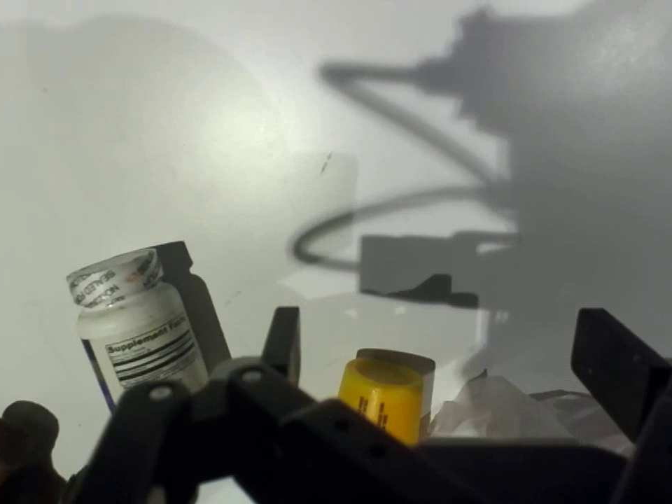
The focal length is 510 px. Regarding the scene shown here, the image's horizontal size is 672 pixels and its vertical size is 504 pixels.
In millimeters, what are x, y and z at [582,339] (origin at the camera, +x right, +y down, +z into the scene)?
(75, 27, 154)

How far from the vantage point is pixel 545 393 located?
25.2 centimetres

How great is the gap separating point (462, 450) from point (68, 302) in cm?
24.0

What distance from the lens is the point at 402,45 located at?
221 mm

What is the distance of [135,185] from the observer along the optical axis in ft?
0.82

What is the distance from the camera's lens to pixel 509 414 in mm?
241

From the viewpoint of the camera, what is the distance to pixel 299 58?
0.23 m

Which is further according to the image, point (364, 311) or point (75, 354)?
point (75, 354)

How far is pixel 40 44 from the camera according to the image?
23.8cm

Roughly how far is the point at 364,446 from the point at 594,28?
204 mm

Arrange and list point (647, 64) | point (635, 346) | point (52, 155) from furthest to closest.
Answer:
1. point (52, 155)
2. point (647, 64)
3. point (635, 346)

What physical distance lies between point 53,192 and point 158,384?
18.8 centimetres

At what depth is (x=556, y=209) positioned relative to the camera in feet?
0.76

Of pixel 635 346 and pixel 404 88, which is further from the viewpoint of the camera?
pixel 404 88

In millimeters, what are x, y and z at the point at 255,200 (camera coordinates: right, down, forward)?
(-38, -25, 245)

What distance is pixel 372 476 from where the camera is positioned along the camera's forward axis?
79mm

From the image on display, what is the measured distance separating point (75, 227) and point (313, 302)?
12.4cm

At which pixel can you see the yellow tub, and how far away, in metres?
(386, 395), 0.223 metres
